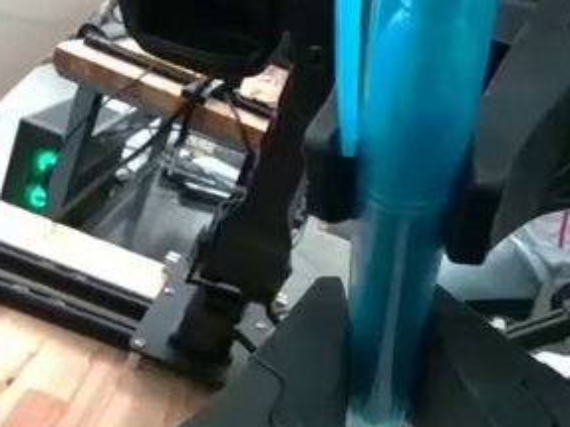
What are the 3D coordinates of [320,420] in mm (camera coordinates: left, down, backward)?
(-4, 20, -63)

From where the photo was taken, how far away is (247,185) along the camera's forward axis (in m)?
0.557

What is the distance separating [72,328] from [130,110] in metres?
1.574

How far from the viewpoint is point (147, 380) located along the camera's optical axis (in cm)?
59.9

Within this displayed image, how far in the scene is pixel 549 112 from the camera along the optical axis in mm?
82

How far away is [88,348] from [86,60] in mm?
1215

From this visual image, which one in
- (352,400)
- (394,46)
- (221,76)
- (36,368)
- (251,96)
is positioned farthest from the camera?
(251,96)

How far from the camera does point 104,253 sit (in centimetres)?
76.4

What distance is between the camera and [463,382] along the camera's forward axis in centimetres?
7.3

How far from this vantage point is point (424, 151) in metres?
0.068

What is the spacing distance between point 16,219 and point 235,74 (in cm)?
64.9

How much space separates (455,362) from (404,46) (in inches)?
1.50

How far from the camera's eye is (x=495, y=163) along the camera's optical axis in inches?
2.87

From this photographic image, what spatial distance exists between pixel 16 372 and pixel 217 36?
465 mm

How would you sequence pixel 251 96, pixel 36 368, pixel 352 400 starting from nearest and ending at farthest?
1. pixel 352 400
2. pixel 36 368
3. pixel 251 96

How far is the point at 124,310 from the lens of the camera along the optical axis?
0.665m

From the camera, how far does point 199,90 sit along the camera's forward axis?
1.633 meters

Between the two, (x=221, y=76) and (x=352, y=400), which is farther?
(x=221, y=76)

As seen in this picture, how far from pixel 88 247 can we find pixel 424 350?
71.4cm

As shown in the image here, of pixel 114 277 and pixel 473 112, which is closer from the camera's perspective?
pixel 473 112

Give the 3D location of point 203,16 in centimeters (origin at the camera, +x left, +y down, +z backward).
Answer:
(2.1, -5.2, -17.1)

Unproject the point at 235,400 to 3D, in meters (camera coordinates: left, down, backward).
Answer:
(0.005, 0.019, -0.066)
